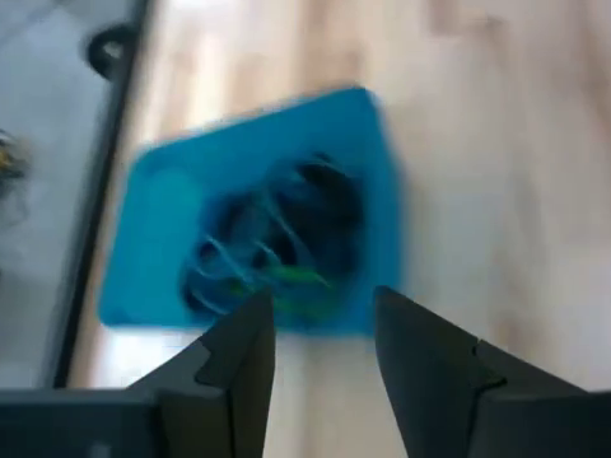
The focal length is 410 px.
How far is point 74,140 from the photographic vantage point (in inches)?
87.56

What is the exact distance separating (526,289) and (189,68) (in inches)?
14.18

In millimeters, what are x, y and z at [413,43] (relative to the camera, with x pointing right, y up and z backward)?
(73, 126, -285)

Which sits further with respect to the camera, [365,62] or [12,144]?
[12,144]

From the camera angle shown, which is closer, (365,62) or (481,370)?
(481,370)

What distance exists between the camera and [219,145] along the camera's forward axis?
0.881 ft

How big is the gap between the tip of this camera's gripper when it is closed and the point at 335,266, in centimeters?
13.8

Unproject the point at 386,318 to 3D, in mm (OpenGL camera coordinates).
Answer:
(18, -20, -94)

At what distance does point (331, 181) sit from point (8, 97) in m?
3.569

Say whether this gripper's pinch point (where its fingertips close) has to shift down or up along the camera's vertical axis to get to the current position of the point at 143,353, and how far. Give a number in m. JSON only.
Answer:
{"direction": "down", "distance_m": 0.077}

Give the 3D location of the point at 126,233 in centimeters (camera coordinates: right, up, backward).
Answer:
(-12.1, -0.3, -27.4)

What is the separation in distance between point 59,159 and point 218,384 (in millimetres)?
2616

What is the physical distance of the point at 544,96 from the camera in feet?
0.754

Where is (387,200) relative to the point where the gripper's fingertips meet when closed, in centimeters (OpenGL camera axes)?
(3.4, 3.4, -9.2)

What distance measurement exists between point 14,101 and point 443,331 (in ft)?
11.732

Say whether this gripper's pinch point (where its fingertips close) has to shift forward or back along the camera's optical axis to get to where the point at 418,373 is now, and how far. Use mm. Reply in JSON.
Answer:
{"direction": "back", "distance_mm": 32}

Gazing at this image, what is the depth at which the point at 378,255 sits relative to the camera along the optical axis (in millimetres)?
176

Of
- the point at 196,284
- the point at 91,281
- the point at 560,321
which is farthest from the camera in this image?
the point at 91,281

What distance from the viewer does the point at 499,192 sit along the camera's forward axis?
22.5cm

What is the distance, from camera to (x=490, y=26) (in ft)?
0.853

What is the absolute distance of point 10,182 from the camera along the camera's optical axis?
8.073ft

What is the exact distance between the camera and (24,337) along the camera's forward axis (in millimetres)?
1867

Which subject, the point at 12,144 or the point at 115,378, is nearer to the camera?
the point at 115,378

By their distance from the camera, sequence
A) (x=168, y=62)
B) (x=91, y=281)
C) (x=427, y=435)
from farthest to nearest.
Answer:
(x=168, y=62)
(x=91, y=281)
(x=427, y=435)

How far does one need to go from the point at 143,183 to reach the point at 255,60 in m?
0.155

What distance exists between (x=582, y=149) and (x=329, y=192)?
0.430 ft

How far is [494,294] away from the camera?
210mm
